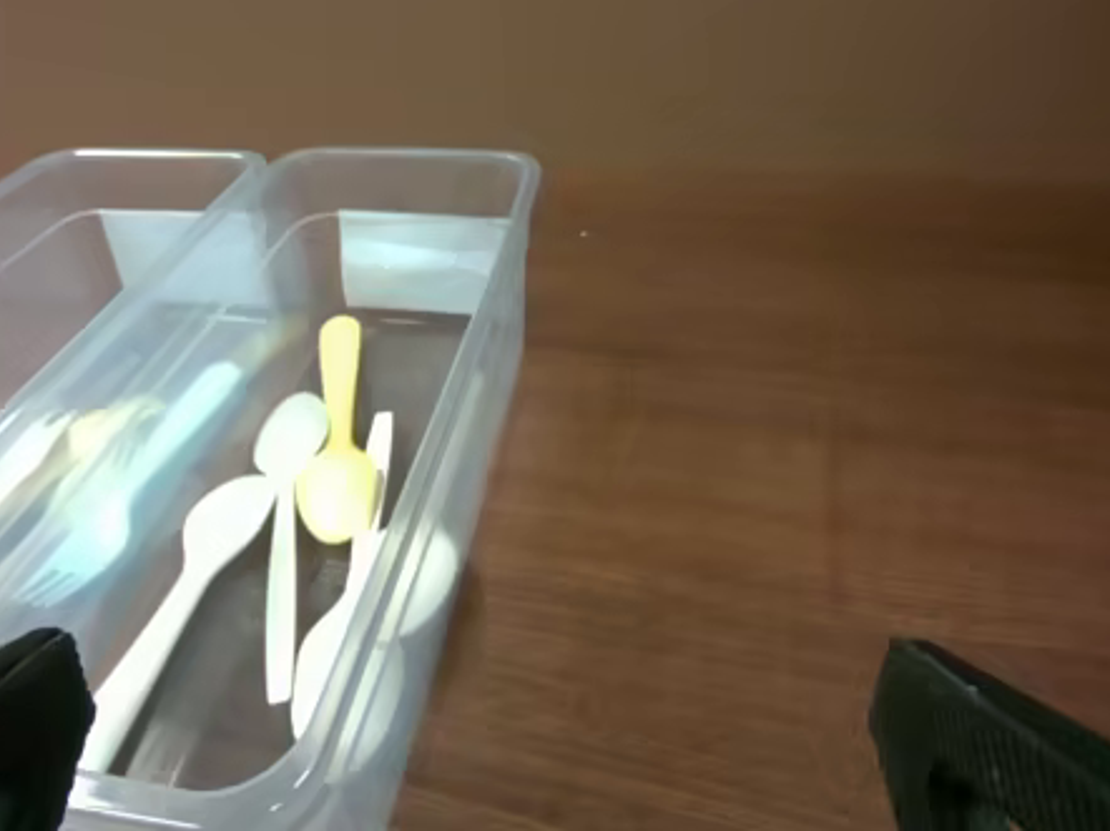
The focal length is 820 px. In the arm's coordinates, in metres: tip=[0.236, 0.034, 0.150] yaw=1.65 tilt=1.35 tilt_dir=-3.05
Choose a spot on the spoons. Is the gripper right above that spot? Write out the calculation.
Spoons: at (325, 465)
Spot straight below the gripper: below the image
Gap right in the image: about -0.073 m
Gap up in the image: about 0.194 m
Image right, in the arm's axes = (cos(yaw), sin(yaw)) = (cos(1.65), sin(1.65)) = (-0.079, 0.997)
Image up, in the arm's axes = (-sin(yaw), cos(yaw)) = (-0.997, -0.079)
Move = gap right * image right + gap up * image up = -0.073 * (-0.079, 0.997) + 0.194 * (-0.997, -0.079) = (-0.188, -0.088) m
Target = tip + move = (0.236, 0.034) + (-0.188, -0.088) = (0.048, -0.054) m
Length of the move = sqrt((-0.188)^2 + (-0.088)^2) = 0.208 m
Lined up (within 0.02 m)? 0.208 >= 0.02, so no
